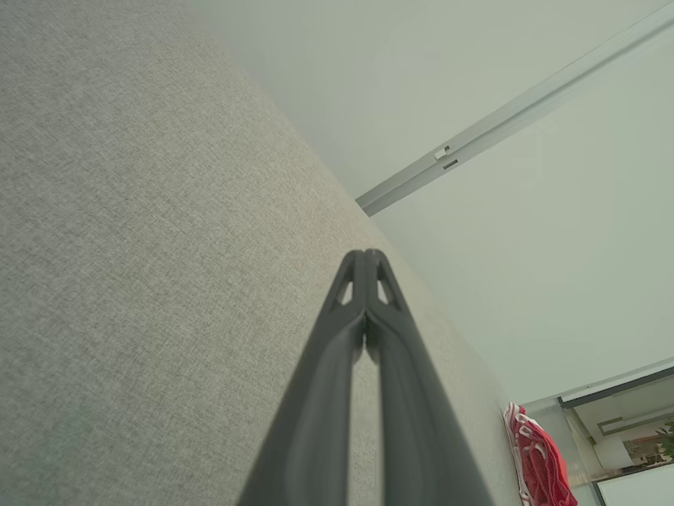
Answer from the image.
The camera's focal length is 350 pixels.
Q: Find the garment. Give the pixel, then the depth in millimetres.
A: (540, 456), 498 mm
